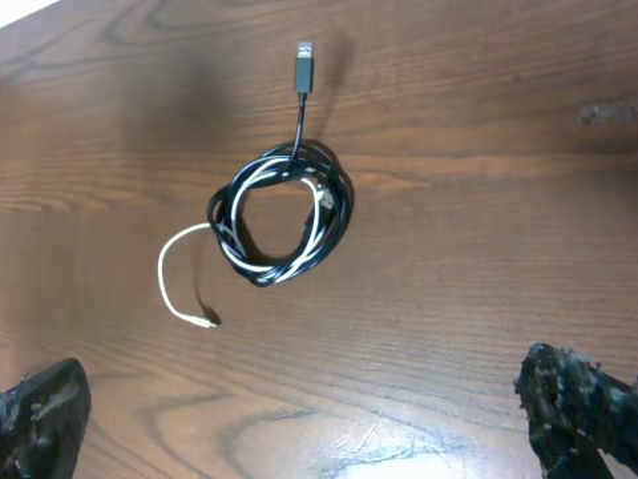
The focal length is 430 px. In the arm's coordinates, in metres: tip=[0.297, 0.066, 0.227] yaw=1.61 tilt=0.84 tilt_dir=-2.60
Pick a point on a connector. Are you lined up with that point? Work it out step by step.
Connector: at (303, 77)
Going straight down, the gripper lands at: (458, 373)
Offset right in the image ≈ -0.087 m
Offset up in the image ≈ 0.227 m
Image right, in the arm's axes = (cos(yaw), sin(yaw)) = (cos(1.61), sin(1.61)) = (-0.039, 0.999)
Image up, in the arm's axes = (-sin(yaw), cos(yaw)) = (-0.999, -0.039)
Move = offset right × image right + offset up × image up = -0.087 × (-0.039, 0.999) + 0.227 × (-0.999, -0.039) = (-0.223, -0.096) m
Goal = tip + move = (0.297, 0.066) + (-0.223, -0.096) = (0.074, -0.030) m
Length of the move = √((-0.223)² + (-0.096)²) = 0.243 m
Lined up (within 0.02 m)? 0.243 ≥ 0.02, so no
